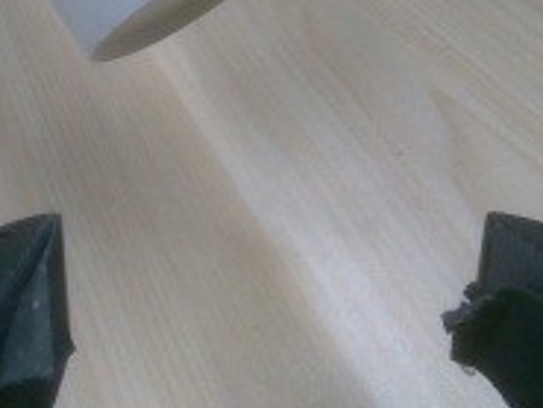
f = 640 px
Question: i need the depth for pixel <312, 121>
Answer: around 19.8 cm

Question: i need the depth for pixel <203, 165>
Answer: around 19.1 cm

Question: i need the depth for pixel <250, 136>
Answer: around 19.7 cm

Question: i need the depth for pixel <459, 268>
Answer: around 16.2 cm

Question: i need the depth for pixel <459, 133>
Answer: around 18.9 cm

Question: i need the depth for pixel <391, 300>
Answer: around 15.8 cm

